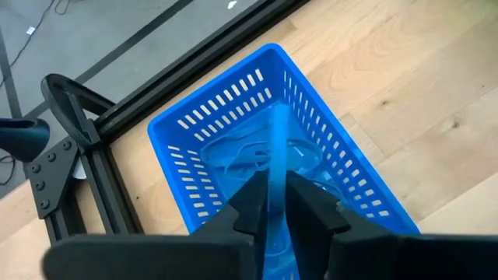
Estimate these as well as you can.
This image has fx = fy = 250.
In this picture, the blue basket @ (179, 140) is left of the gripper or right?
left
How much does the wrist need to advance for the fingertips to be even with the blue basket @ (179, 140) (cm)?
9.5 cm
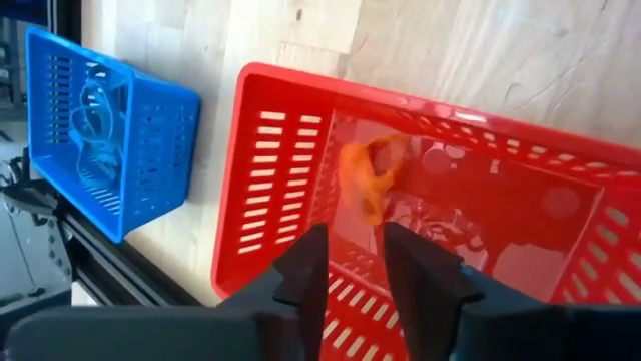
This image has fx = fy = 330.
In this picture, the red basket @ (299, 181) is left of the gripper or right?
left
How much does the wrist need to advance for the fingertips to be even with the blue basket @ (150, 130) (cm)?
10.4 cm
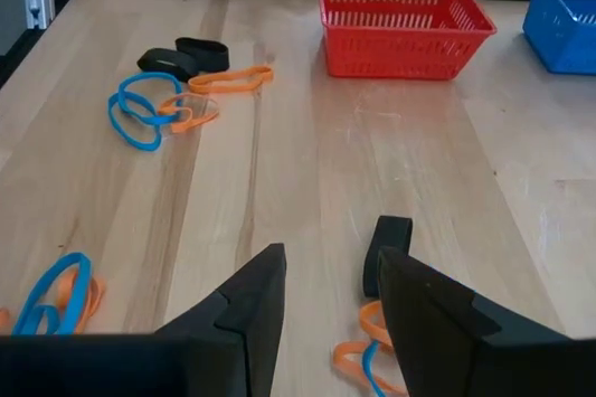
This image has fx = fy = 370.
In this picture, the red basket @ (404, 39) is left of the gripper or right?
right
How much does the wrist need to advance for the fingertips to be even with the red basket @ (404, 39) (cm)?
24.8 cm
